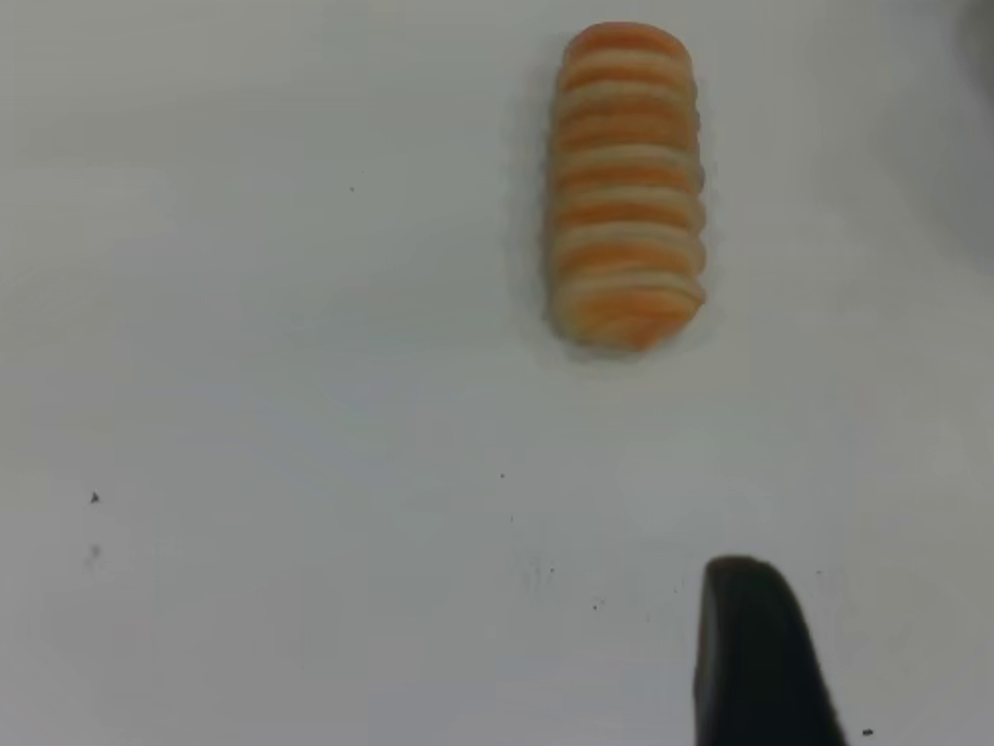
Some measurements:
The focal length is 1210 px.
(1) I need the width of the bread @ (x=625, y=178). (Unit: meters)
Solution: 0.062
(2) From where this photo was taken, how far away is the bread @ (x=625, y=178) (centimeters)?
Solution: 49.3
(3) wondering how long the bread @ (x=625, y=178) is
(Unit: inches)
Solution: 5.5
